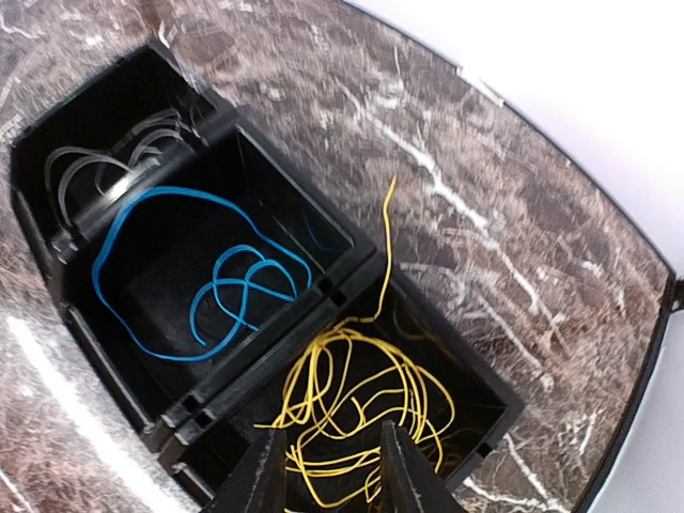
Ignoring sideways offset, the black tray located at x=483, y=410 is ahead of the fingertips along the tool axis by 0.068 m.
Depth aside, aligning with the three-compartment black bin located at x=126, y=245 needs a move of 0.130 m left and 0.005 m up.
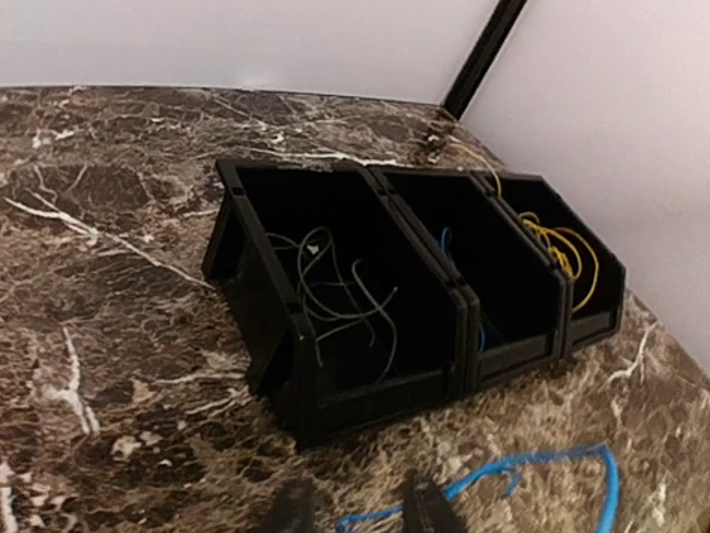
Ignoring sideways offset, the three-compartment black bin located at x=355, y=322 is ahead of the fingertips along the tool axis by 0.242 m.
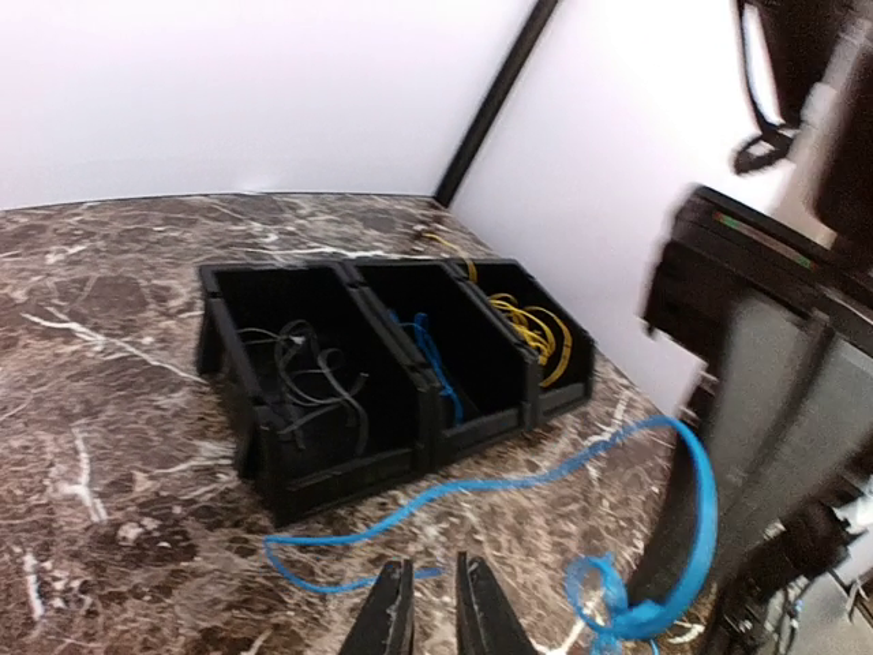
Ignoring sideways offset, the black tray located at x=298, y=460 is ahead of the fingertips along the tool axis by 0.185 m.
